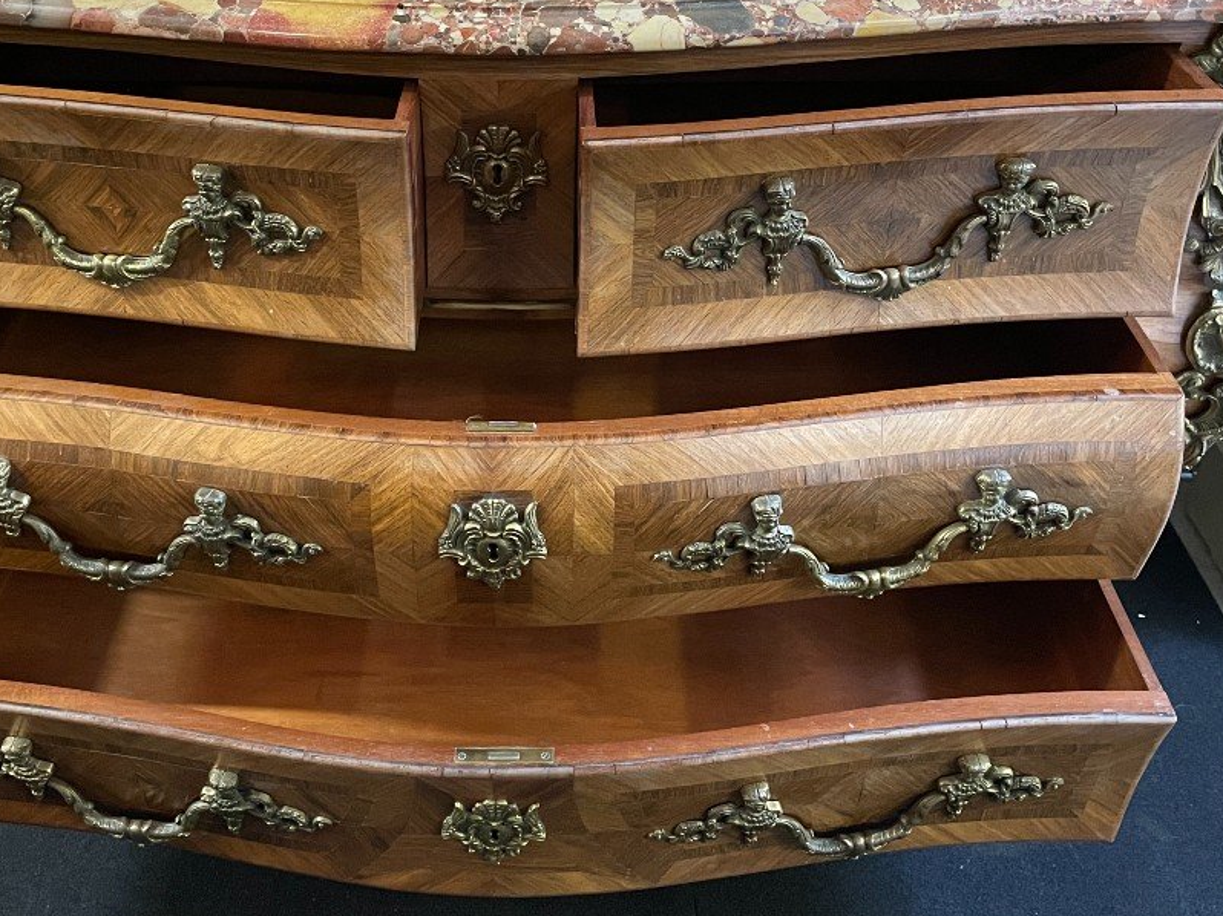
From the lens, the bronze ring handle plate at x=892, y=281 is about 4 ft away.
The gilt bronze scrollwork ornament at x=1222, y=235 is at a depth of 4 ft.
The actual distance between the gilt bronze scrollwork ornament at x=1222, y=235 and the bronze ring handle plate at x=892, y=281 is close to 1 ft.
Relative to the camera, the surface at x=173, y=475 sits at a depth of 4 ft.
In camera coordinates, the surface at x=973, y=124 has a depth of 4 ft.
